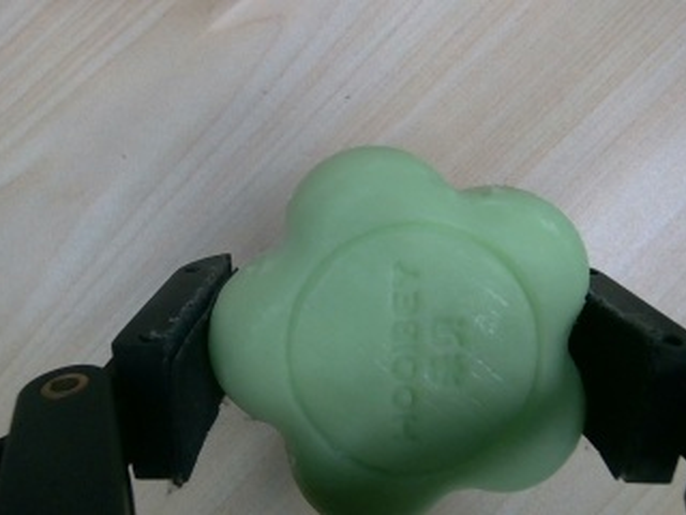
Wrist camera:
**Question:** camera to the point at [230, 239] distance pls
**Answer:** 14.0 cm

**Question:** Which one is closer to the lens, the point at [663, 22] or the point at [271, 282], in this image?
**Answer:** the point at [271, 282]

**Question:** What's the depth to the point at [412, 198]?
**Answer:** 7.0 cm

**Question:** Along the viewing direction, how far away is the point at [440, 443]?
**Answer:** 7.3 cm

